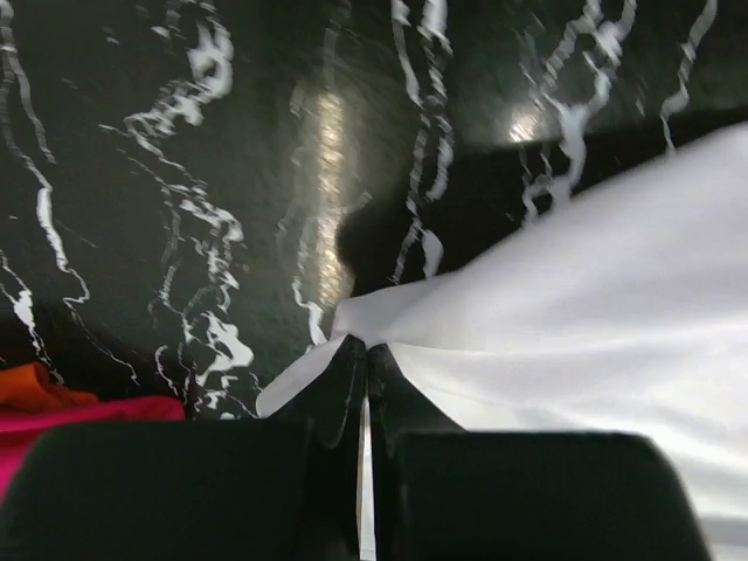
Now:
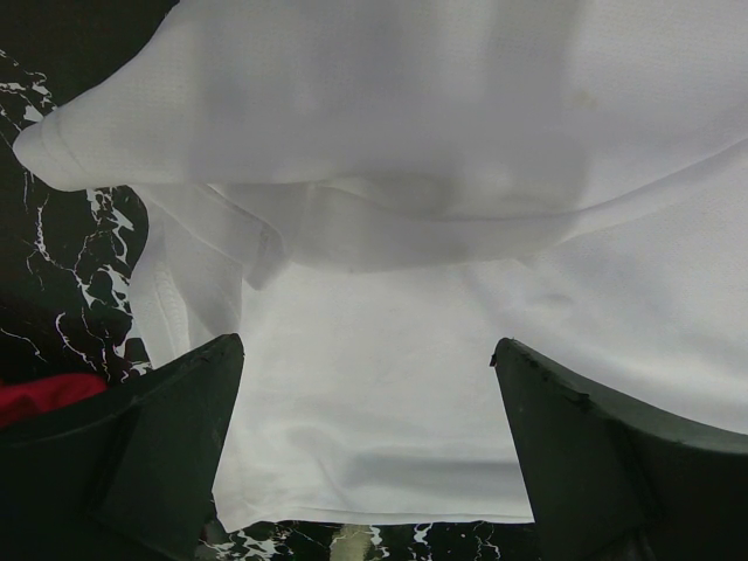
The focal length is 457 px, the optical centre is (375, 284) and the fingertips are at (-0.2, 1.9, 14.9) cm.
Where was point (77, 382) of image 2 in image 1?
[162, 403]
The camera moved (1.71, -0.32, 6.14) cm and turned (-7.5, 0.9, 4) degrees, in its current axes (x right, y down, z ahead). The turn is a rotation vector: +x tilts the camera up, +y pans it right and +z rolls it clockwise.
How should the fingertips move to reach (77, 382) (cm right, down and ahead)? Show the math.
In image 1: (162, 403)
Lens distortion: small
Without the rotation = (162, 403) rotated by (7.5, -0.9, -4) degrees = (166, 356)
Parallax in x = 166 − 77 = 89 px
Pixels from centre = 166 − 375 = -209 px
Depth = (focal length × move right − pixels from centre × move ahead) ÷ parallax = (457 × 1.71 − (-209) × 6.14) ÷ 89 = (781.47 − (-1283.26)) ÷ 89 = 2064.73 ÷ 89 = 23.2 cm
Right of the camera ≈ -15.4 cm
Down from the camera ≈ 5.0 cm
Offset = (right, down, depth) − fingertips = (-15.4, 5.0, 23.2) − (-0.2, 1.9, 14.9) = (-15.2, 3.1, 8.3) cm
Between the fingers? no
